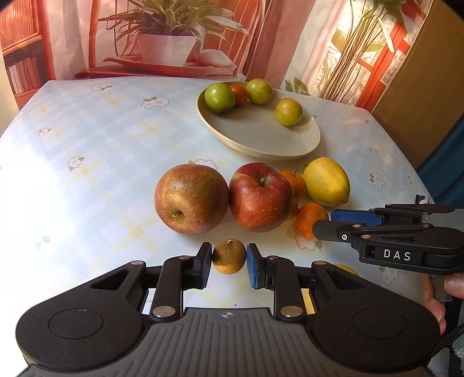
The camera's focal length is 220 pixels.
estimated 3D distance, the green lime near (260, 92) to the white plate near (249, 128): 81 mm
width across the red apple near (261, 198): 58 mm
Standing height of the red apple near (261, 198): 55 mm
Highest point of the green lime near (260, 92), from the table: 45 mm
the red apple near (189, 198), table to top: 59 mm
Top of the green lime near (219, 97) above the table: 46 mm
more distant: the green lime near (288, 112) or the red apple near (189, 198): the green lime
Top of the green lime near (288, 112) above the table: 44 mm
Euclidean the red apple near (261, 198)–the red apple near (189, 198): 59 mm
